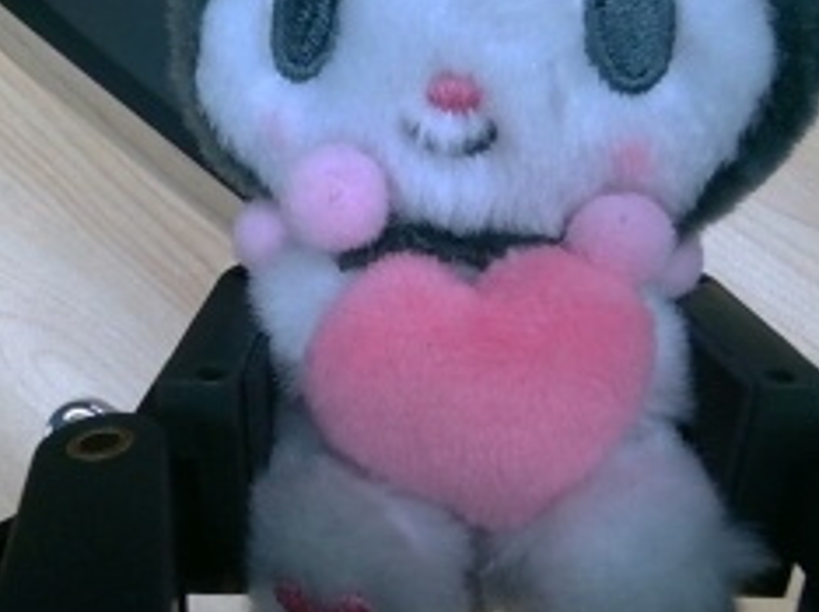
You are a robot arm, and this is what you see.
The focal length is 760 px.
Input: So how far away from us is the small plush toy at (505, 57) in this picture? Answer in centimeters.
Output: 7.3 centimeters
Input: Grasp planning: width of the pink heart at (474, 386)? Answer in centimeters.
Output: 3.1 centimeters
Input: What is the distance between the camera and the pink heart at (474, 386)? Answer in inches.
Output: 2.9 inches
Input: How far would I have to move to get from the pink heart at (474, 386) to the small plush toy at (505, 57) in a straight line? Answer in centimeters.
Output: 3.2 centimeters
